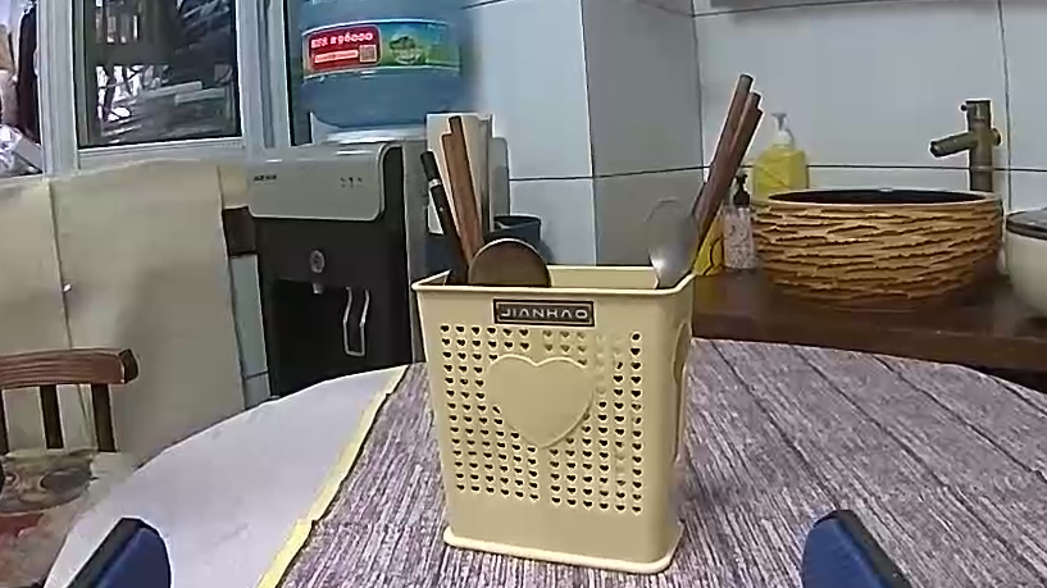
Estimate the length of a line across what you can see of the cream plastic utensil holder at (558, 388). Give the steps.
True size ≈ 13.3 cm
Edges: (435, 419), (681, 419)
Size in pixels = 681 - 435 = 246 px
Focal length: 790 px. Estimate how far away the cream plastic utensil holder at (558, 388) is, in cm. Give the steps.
Distance from the camera = focal length · true size / size in pixels = 790 · 13.3 / 246 = 42.7 cm
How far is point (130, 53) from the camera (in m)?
1.159
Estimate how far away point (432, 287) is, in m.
0.412
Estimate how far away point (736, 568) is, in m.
0.392
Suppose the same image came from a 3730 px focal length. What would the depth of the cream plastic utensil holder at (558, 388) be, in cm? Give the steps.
Distance from the camera = focal length · true size / size in pixels = 3730 · 13.3 / 246 = 201.7 cm
